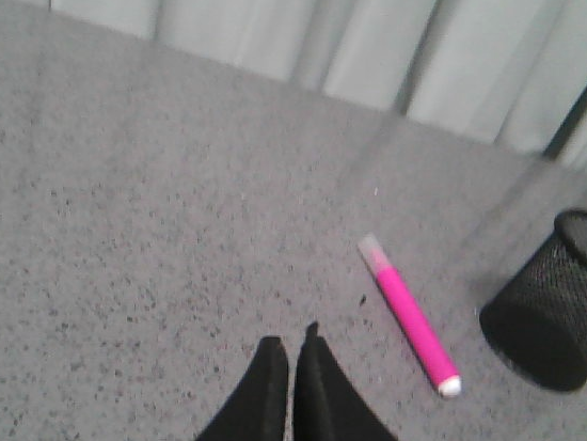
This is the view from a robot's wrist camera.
<question>In the real world, how wide is the pen at (412, 318)? [inches]</question>
<answer>0.7 in.</answer>
<question>Along the viewing direction, how far away is the pen at (412, 318)?
(A) 13.4 in
(B) 9.5 in</question>
<answer>(A) 13.4 in</answer>
